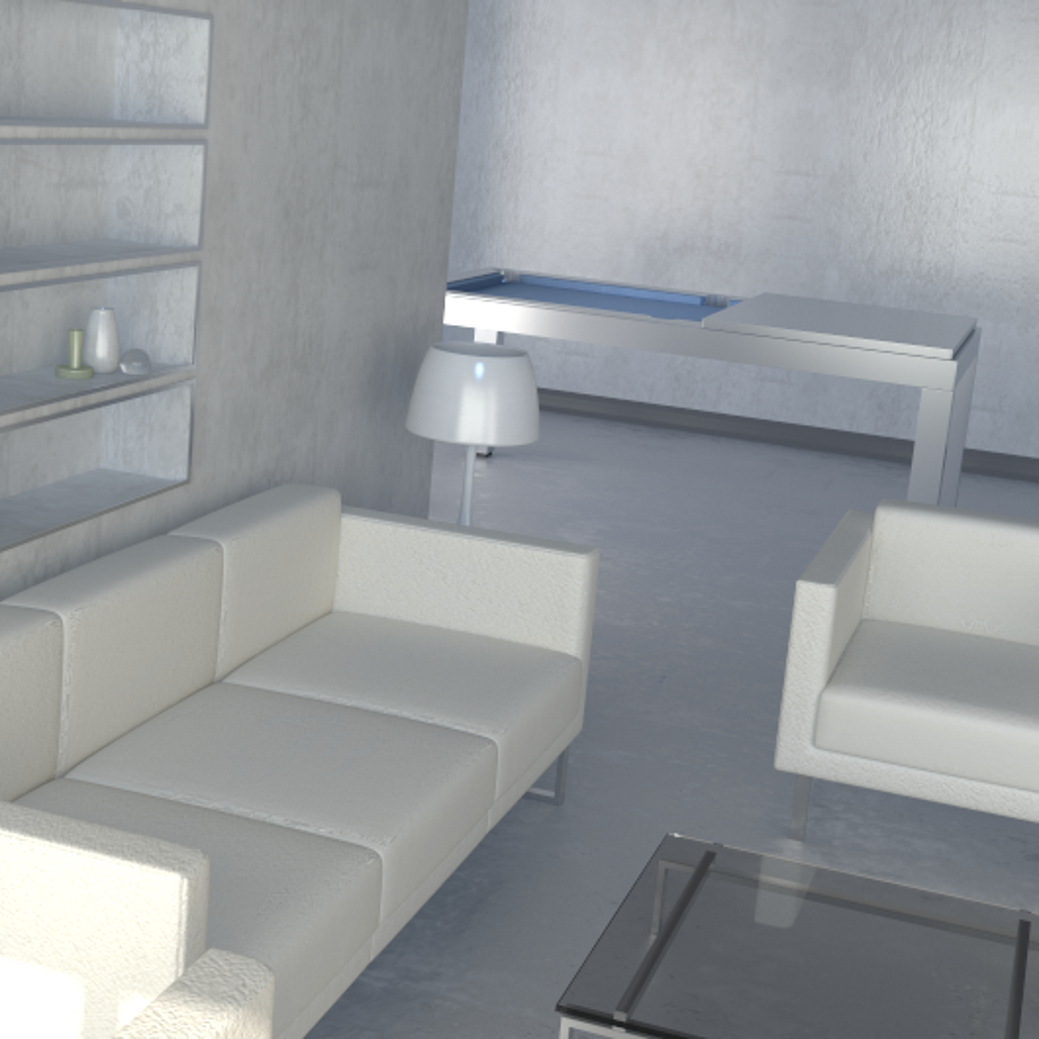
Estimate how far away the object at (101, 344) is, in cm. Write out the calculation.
Opposite edges: (101, 306), (101, 373)
True span ≈ 13.7 cm
Span in pixels = 373 - 306 = 67 px
Focal length ≈ 1740 px
Depth = focal length · true span / span in pixels = 1740 · 13.7 / 67 = 355.8 cm
